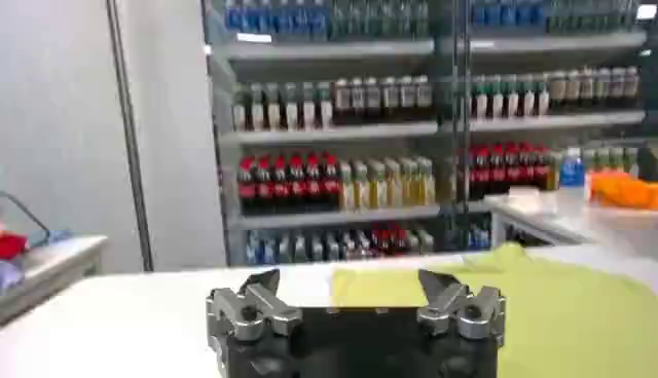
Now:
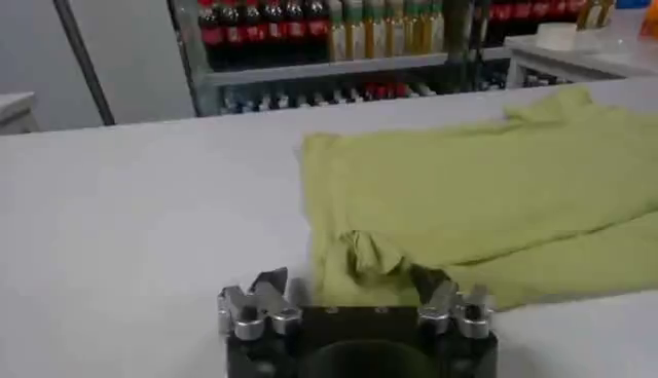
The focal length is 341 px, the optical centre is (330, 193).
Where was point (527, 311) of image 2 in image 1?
out of view
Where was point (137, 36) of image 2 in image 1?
[184, 183]
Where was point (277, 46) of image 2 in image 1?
[298, 199]
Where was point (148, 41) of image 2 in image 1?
[193, 187]
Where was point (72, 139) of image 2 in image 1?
[140, 282]
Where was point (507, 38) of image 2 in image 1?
[486, 197]
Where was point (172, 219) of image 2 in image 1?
[216, 353]
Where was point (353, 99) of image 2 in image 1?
[360, 242]
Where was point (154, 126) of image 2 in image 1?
[201, 274]
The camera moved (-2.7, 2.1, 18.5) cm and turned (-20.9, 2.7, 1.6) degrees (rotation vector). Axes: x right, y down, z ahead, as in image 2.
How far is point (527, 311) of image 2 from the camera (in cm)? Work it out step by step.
Match in image 1: out of view, so can't triangulate
Estimated depth ≈ 20.8 cm
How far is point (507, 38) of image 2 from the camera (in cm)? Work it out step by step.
Match in image 1: (486, 197)
Lens distortion: small
Without the rotation = (486, 197) rotated by (20.9, -2.7, -1.6) degrees = (475, 64)
Parallax in x = 475 - 507 = -32 px
Pixels from centre = 475 - 330 = 145 px
Depth = (focal length · move right - pixels from centre · move ahead) / parallax = (341 · (-2.7) - 145 · 18.5) / (-32) = (-920.7 - 2682.5) / (-32) = -3603.2 / (-32) = 112.6 cm
